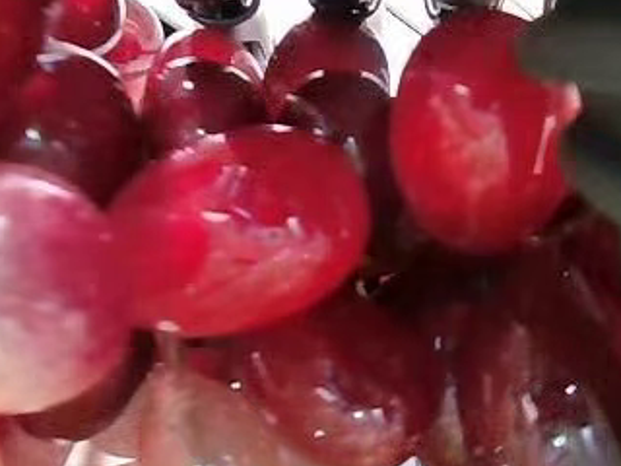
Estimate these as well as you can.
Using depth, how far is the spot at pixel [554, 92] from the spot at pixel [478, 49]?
approx 0.010 m
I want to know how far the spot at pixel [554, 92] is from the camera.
It's roughly 0.070 m from the lens.
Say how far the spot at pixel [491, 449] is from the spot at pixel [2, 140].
About 0.070 m.
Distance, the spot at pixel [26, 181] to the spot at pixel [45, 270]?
My estimate is 0.011 m.
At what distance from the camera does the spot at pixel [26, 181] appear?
Roughly 0.072 m from the viewpoint.
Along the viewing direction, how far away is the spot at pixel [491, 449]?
Approximately 0.072 m.
